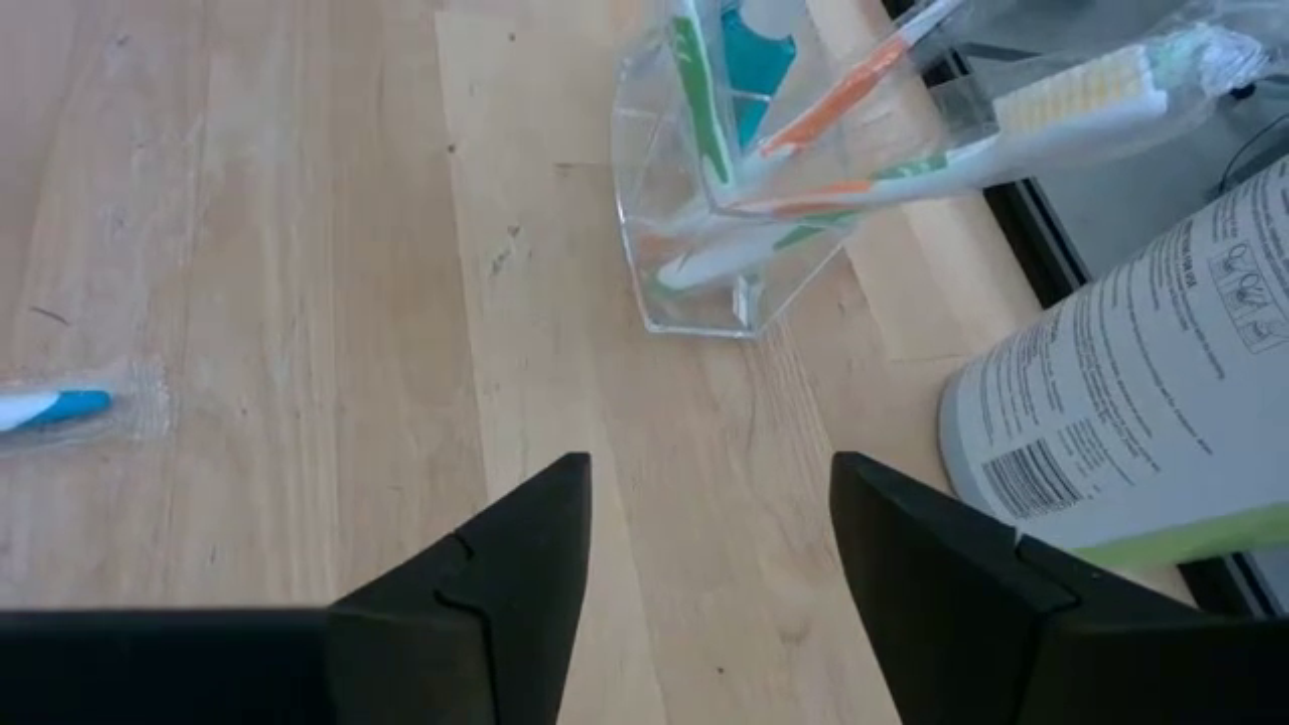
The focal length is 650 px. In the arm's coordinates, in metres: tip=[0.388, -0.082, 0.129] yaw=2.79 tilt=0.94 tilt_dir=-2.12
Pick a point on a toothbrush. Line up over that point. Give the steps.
Toothbrush: at (29, 409)
Where the gripper would land: (579, 619)
Offset right in the picture: about -0.167 m
Offset up in the picture: about 0.046 m
Picture right, in the arm's axes = (cos(yaw), sin(yaw)) = (cos(2.79), sin(2.79)) = (-0.939, 0.344)
Picture up, in the arm's axes = (-sin(yaw), cos(yaw)) = (-0.344, -0.939)
Move = offset right * picture right + offset up * picture up = -0.167 * (-0.939, 0.344) + 0.046 * (-0.344, -0.939) = (0.141, -0.101) m
New position = tip + move = (0.388, -0.082) + (0.141, -0.101) = (0.529, -0.183) m
Length of the move = sqrt(0.141^2 + (-0.101)^2) = 0.173 m
Lined up already (within 0.02 m)? 0.173 >= 0.02, so no
